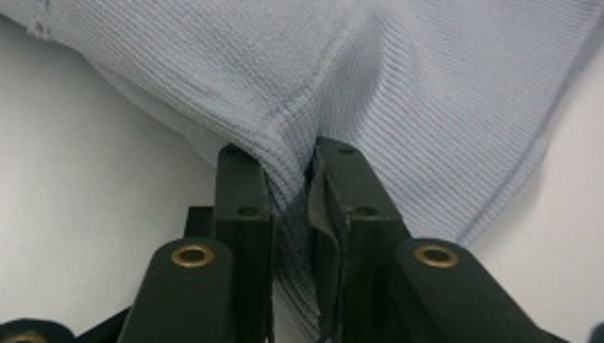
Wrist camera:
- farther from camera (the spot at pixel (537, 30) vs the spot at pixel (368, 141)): The spot at pixel (537, 30)
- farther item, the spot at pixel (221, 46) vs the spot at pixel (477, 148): The spot at pixel (477, 148)
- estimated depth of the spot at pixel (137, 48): 100mm
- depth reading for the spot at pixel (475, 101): 142mm
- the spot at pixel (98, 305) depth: 114mm
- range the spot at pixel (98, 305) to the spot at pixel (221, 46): 68mm
